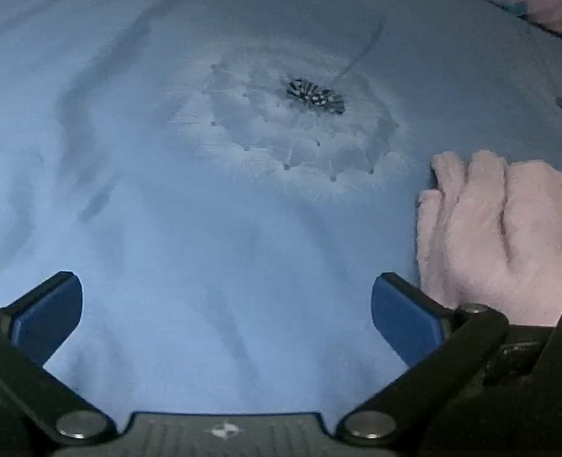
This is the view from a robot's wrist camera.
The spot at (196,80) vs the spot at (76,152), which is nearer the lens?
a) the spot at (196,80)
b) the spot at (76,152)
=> b
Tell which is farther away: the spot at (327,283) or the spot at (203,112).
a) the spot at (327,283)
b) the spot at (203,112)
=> b
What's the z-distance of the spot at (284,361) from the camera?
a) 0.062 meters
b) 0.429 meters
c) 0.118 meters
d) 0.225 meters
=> d
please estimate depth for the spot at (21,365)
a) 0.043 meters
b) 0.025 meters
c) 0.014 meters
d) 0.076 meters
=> d
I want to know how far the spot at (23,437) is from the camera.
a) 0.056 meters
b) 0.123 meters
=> a
